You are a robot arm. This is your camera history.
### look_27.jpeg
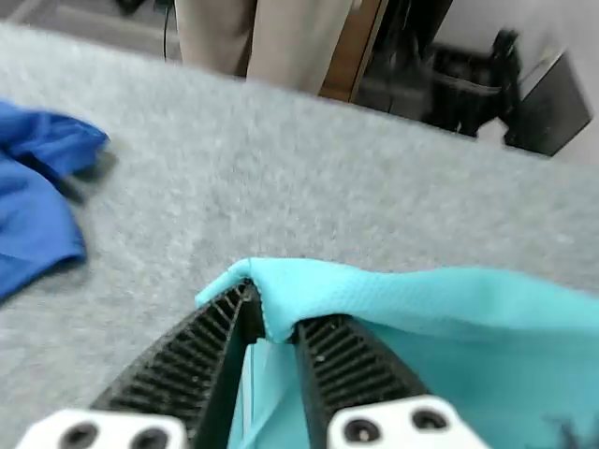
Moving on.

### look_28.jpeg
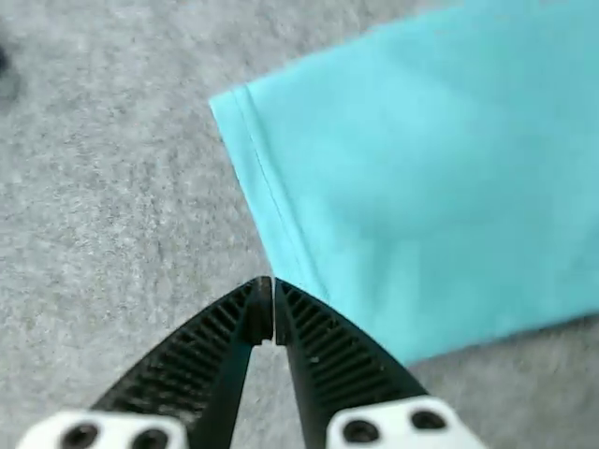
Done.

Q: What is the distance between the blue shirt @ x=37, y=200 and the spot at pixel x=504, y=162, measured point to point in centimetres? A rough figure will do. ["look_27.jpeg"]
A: 46 centimeters
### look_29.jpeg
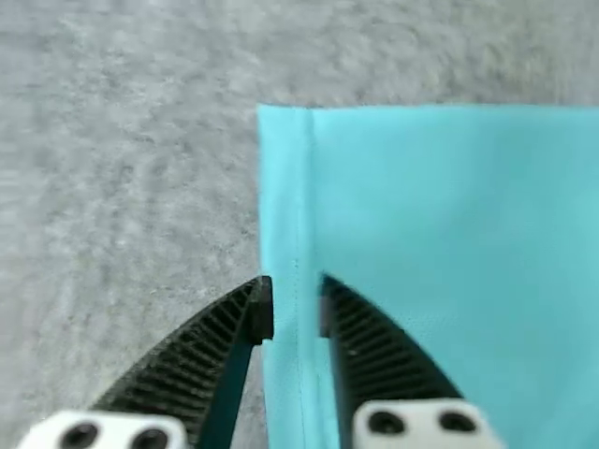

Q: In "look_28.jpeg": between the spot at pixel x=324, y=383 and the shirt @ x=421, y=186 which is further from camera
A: The shirt @ x=421, y=186
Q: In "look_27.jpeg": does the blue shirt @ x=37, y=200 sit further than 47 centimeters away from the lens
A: No
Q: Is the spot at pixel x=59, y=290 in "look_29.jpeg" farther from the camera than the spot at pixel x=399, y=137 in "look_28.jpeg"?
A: No
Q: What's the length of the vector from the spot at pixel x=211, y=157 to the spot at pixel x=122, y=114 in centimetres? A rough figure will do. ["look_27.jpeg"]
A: 11 centimeters
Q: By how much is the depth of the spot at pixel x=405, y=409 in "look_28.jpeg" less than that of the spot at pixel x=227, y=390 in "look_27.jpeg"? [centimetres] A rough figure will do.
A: 2 centimeters
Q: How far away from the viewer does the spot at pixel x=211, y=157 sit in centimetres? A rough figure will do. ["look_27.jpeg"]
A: 43 centimeters
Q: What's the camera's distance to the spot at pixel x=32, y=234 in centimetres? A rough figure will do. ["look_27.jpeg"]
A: 35 centimeters
